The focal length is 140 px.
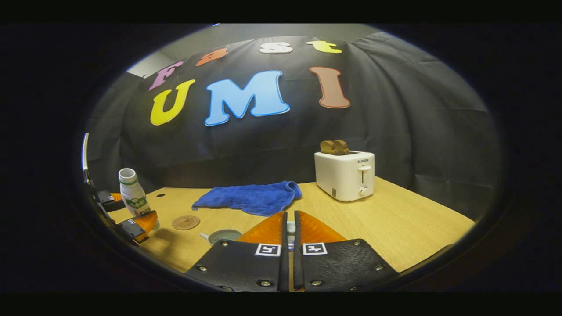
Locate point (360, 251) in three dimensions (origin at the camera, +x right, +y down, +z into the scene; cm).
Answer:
(4.7, 5.1, 6.0)

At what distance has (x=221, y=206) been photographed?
0.45 metres

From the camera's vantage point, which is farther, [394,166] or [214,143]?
[214,143]

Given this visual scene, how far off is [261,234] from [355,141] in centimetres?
60.2

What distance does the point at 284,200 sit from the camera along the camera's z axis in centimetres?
43.0

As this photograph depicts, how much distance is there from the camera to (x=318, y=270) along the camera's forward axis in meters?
0.05

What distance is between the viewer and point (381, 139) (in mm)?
474

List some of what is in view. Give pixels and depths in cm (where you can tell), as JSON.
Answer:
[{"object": "blue towel", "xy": [250, 197], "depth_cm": 48.5}, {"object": "round brown coaster", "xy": [185, 222], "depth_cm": 33.4}, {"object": "white toaster", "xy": [345, 175], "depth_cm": 32.3}, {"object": "wooden table", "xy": [395, 228]}, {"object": "teapot lid", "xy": [290, 228], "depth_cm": 10.8}]

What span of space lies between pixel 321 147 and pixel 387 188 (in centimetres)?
28.4

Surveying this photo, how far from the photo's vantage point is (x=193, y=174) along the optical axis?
27.05 inches

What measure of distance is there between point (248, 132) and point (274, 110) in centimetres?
15.0

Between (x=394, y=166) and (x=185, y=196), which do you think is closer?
(x=394, y=166)

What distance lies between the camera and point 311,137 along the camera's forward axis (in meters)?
0.56

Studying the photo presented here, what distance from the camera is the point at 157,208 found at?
0.43 metres

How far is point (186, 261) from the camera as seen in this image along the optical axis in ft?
0.56

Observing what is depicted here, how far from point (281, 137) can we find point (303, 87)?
0.26 m

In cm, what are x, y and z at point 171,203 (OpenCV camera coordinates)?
(-46.2, 15.9, 49.3)
